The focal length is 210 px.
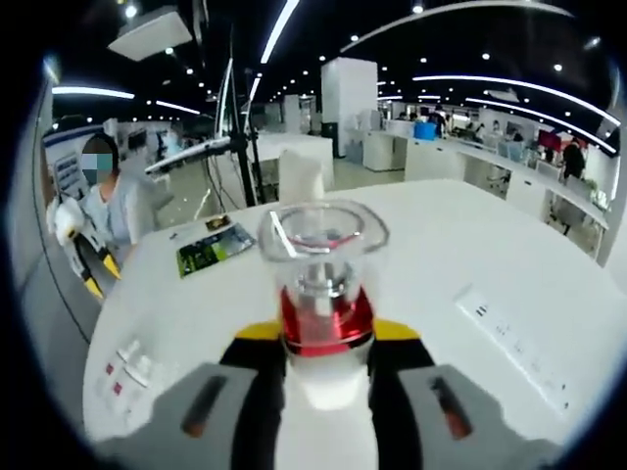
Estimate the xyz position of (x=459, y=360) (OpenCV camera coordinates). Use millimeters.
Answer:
(143, 141, 152)

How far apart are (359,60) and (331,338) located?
17.136 ft

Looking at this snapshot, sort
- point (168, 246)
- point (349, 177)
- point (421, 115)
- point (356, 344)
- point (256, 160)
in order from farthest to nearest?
point (421, 115) > point (349, 177) > point (256, 160) > point (168, 246) > point (356, 344)

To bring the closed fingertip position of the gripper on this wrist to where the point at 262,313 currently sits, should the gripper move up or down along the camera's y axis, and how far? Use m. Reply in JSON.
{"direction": "down", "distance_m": 0.048}

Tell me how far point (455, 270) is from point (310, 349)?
0.955 ft

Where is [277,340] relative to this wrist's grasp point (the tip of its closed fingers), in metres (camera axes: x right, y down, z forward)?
(-0.035, -0.002, -0.042)

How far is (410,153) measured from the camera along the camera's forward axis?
263.8 centimetres

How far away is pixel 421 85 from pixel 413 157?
4106 mm

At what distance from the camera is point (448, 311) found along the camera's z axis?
8.40 inches

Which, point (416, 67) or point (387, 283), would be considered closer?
point (387, 283)

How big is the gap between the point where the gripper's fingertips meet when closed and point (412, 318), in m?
0.135

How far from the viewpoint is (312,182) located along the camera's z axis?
91 mm

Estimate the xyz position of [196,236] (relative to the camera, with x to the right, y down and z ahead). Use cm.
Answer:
(-29.1, 1.6, 39.2)

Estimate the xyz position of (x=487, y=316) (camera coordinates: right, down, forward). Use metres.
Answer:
(0.213, 0.116, 0.192)

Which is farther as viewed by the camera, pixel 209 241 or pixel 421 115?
pixel 421 115

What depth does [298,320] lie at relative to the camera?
3.18 inches

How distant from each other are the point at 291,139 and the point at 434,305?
7.464ft

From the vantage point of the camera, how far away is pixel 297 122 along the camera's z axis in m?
5.111

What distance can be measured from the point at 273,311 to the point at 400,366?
19.6 cm

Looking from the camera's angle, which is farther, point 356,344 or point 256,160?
point 256,160

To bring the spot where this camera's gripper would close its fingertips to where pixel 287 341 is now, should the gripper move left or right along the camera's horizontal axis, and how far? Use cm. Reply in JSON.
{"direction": "left", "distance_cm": 2.9}

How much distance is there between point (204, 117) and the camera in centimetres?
415.7

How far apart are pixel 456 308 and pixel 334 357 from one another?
0.712ft

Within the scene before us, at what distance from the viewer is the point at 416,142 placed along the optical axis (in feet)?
8.109

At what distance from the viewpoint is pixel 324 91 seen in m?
4.205

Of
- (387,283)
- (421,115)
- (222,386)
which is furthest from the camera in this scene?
(421,115)

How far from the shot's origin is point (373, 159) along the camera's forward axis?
3.591 meters
